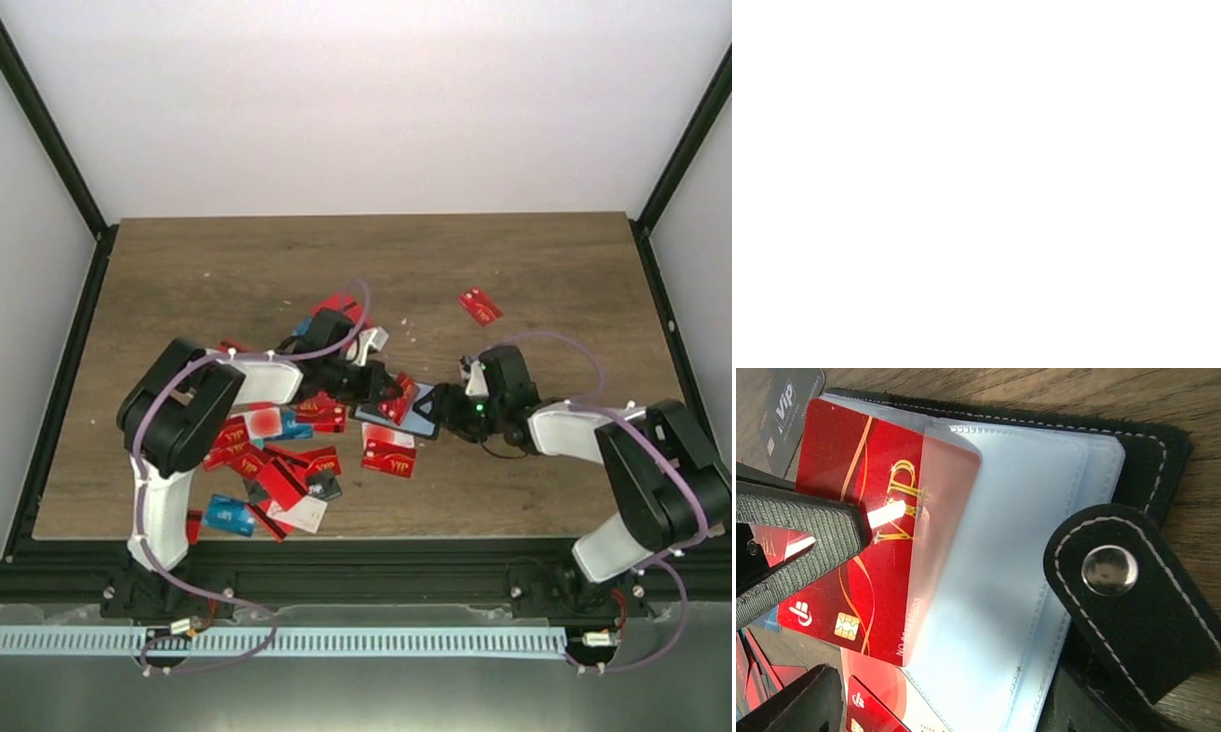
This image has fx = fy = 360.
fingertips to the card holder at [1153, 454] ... Right by 43 mm; up by 59 mm; forward by 6 mm.
